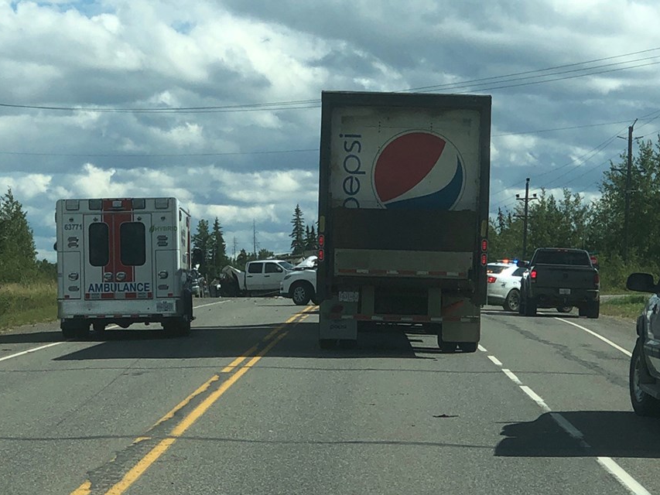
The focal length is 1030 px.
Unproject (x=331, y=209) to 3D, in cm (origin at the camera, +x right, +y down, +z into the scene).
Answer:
(3, -64, 1723)

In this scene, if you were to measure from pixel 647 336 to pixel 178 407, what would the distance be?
16.4 ft

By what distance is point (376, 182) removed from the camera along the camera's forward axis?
17.5 meters

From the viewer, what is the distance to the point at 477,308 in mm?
17585

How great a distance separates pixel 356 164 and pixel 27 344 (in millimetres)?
7943

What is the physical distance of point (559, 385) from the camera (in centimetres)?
1365

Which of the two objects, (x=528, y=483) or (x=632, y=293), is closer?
(x=528, y=483)

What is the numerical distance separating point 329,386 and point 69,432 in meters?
4.19

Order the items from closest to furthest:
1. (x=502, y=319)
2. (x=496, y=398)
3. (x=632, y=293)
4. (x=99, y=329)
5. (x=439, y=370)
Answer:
(x=496, y=398) → (x=439, y=370) → (x=99, y=329) → (x=502, y=319) → (x=632, y=293)

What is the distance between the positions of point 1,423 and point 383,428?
152 inches

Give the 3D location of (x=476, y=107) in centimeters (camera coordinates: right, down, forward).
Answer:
(245, -235, 1719)

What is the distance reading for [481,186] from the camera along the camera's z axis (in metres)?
17.3

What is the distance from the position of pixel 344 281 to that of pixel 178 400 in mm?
6005

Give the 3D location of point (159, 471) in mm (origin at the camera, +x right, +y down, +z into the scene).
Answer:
(-1323, 1733, 7926)

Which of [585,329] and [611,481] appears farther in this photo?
[585,329]

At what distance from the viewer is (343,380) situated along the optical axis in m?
13.8

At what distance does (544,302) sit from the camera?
30.4 m

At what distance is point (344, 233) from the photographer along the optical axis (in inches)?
676

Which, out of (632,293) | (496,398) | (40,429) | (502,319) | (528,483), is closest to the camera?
(528,483)

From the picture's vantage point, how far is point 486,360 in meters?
16.7

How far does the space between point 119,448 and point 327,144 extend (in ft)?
30.1

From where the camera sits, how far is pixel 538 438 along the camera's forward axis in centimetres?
953

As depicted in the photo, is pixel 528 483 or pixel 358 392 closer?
pixel 528 483
